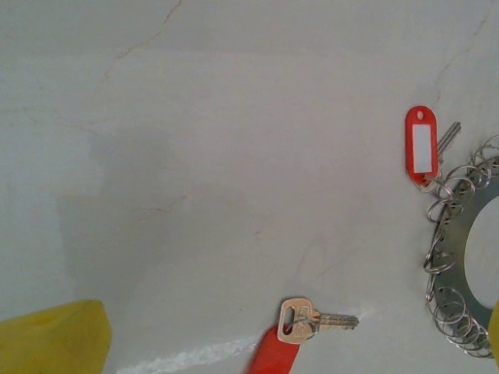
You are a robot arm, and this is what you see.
1. For the gripper to distance itself from the tag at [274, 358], does it need to move left or right?
A. left
B. right
B.
2. If the fingertips moved straight toward the key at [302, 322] and could travel 8 centimetres, would they fall short of it?
A. No
B. Yes
B.
